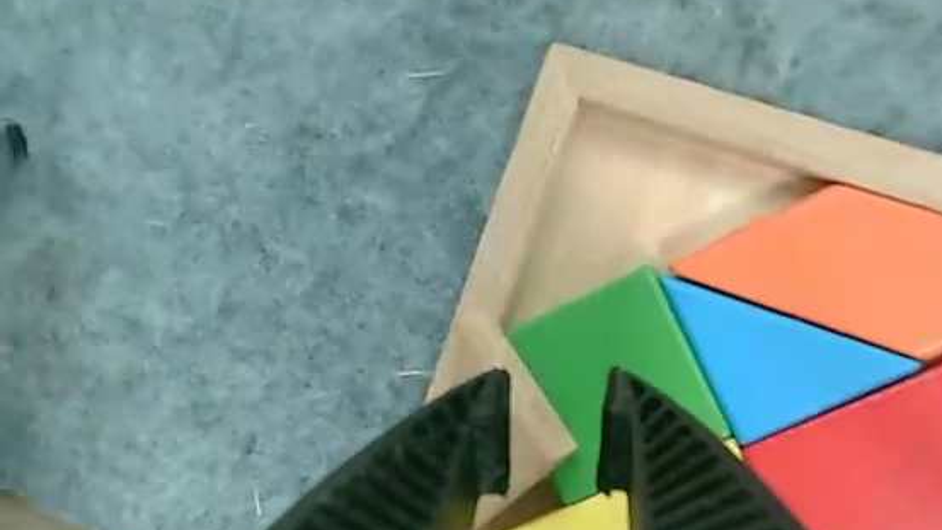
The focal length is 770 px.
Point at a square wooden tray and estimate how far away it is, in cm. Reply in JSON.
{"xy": [637, 164], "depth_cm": 15.6}
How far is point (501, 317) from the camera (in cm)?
15.6
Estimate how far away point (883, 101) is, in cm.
14.7
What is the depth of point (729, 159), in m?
0.15
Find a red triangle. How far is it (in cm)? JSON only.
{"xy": [922, 481], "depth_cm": 13.2}
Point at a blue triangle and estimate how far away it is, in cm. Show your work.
Pixel: (777, 370)
Edges: (750, 442), (792, 320)
Span in pixels = √((792 - 750)² + (442 - 320)²) = 129 px
True span ≈ 2.4 cm
Depth = focal length · true span / span in pixels = 770 · 2.4 / 129 = 14.3 cm
